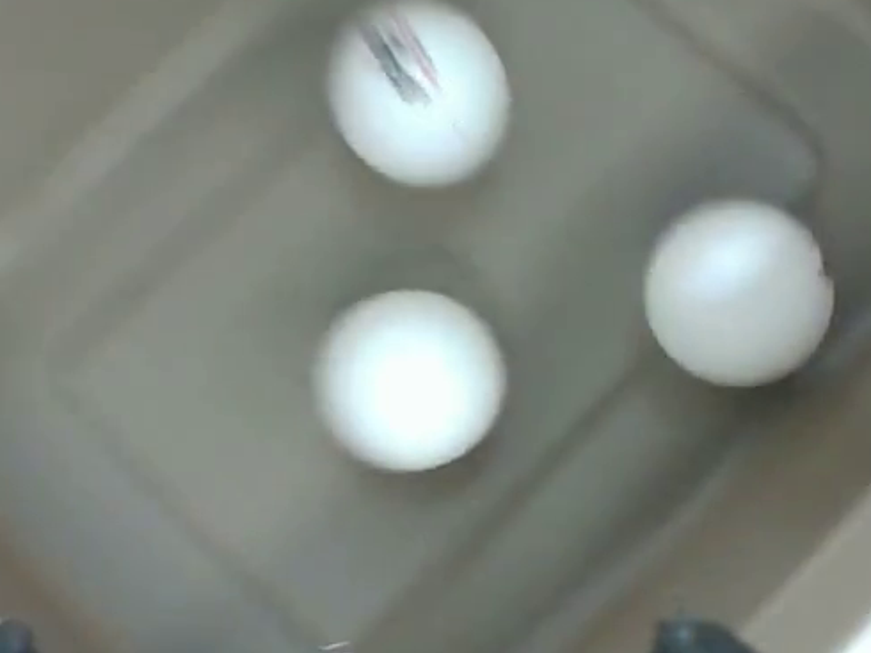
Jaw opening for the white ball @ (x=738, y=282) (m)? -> around 0.038 m
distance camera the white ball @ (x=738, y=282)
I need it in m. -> around 0.328 m
